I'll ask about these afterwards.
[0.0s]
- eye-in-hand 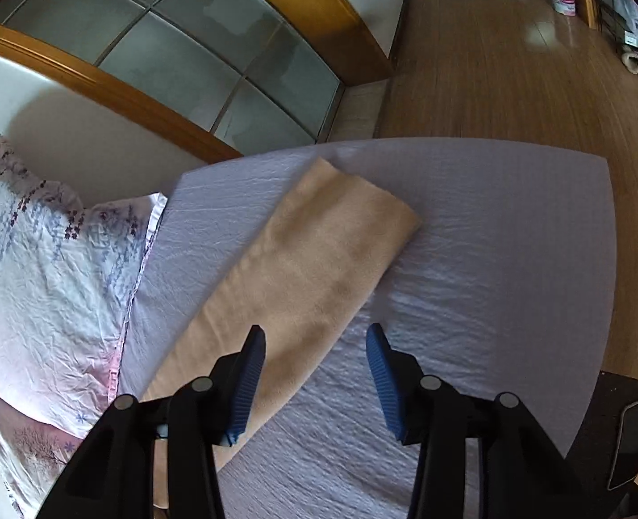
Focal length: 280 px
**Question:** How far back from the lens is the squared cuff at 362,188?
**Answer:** I'd estimate 0.189 metres.

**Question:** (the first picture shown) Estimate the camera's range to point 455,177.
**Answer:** Depth: 0.154 metres.

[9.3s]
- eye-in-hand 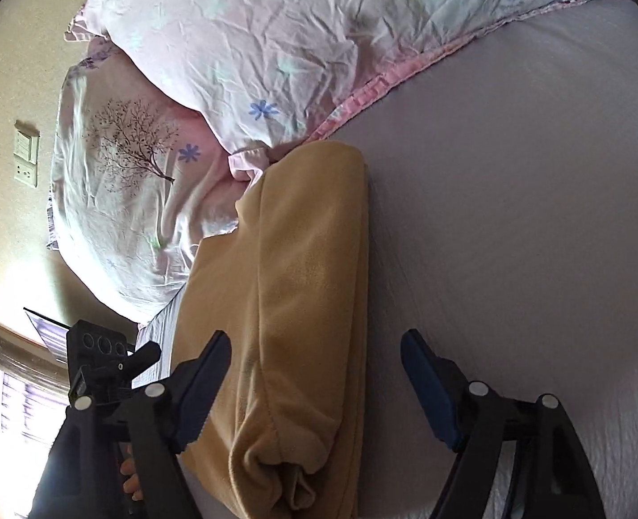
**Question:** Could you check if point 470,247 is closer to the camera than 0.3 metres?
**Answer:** Yes

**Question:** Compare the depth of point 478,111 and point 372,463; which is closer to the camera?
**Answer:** That would be point 372,463.

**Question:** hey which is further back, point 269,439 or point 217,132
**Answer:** I'd go with point 217,132.

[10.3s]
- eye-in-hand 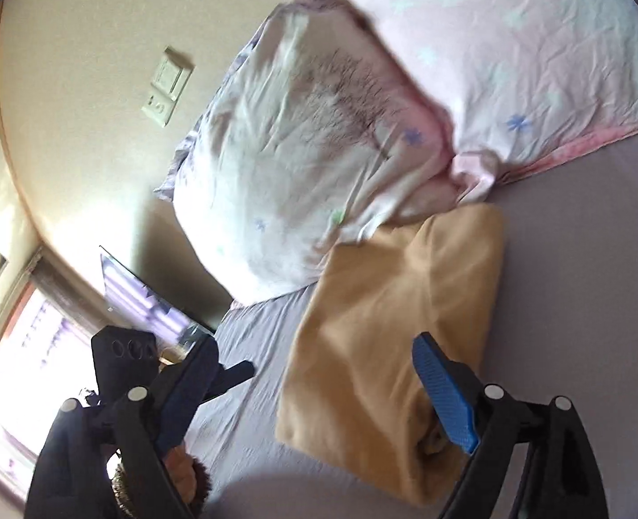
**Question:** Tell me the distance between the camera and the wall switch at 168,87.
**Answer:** The depth is 0.414 metres.

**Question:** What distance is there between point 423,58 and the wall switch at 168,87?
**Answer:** That's roughly 0.484 metres.

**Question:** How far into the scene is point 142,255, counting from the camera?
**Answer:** About 1.008 metres.

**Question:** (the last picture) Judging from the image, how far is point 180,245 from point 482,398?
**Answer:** ~0.950 metres

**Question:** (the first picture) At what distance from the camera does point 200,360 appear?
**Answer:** 0.242 metres.

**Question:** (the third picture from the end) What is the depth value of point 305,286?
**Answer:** Looks like 0.190 metres.

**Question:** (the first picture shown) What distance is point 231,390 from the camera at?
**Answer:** 0.076 metres or so.

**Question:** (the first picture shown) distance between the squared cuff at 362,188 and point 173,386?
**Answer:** I get 0.292 metres.

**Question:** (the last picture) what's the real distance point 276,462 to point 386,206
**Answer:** I get 0.315 metres.

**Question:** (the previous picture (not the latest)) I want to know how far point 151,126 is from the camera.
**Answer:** 0.244 metres.

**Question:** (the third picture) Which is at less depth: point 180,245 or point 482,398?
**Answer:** The closer one is point 482,398.

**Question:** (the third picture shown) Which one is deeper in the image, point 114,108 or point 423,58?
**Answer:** Point 114,108.

